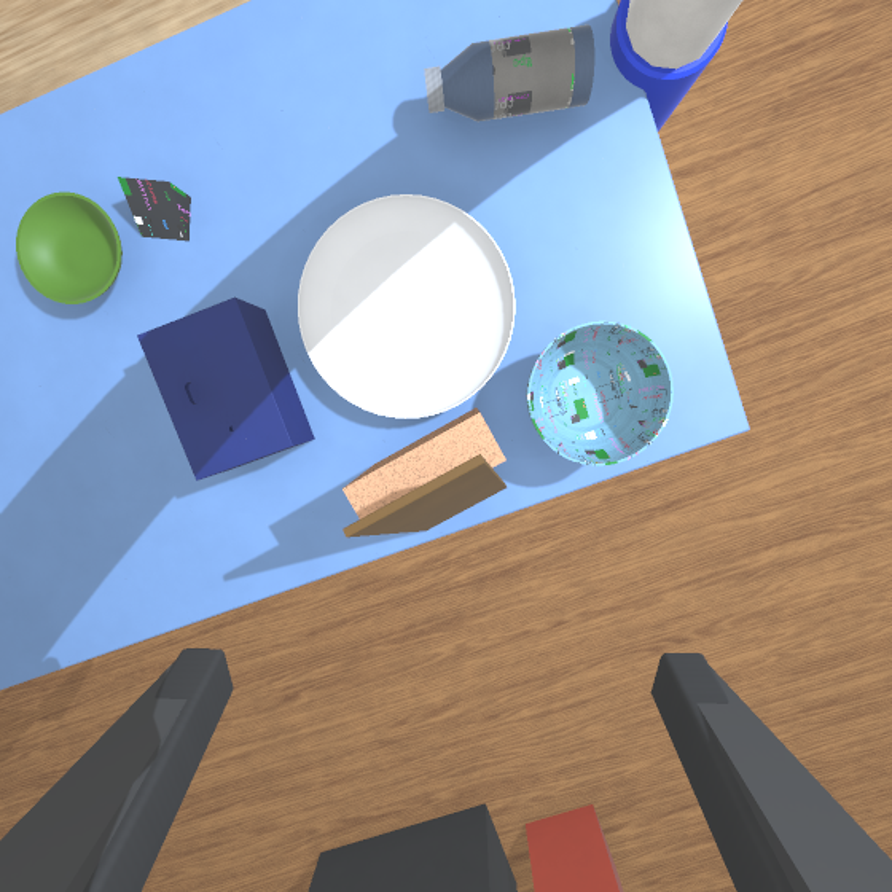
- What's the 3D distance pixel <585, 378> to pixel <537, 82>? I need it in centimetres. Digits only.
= 23.8
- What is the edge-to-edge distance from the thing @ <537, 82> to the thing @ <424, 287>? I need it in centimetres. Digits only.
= 6.7
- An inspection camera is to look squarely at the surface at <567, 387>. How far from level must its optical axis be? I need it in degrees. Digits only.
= 90
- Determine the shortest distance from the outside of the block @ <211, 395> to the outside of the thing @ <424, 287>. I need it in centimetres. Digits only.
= 3.0
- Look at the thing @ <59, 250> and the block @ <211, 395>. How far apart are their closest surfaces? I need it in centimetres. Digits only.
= 6.6
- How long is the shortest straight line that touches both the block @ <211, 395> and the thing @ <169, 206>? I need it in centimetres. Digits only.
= 8.2
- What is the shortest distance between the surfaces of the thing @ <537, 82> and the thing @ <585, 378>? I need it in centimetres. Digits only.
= 18.3
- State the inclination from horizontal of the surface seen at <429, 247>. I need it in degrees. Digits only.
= 0
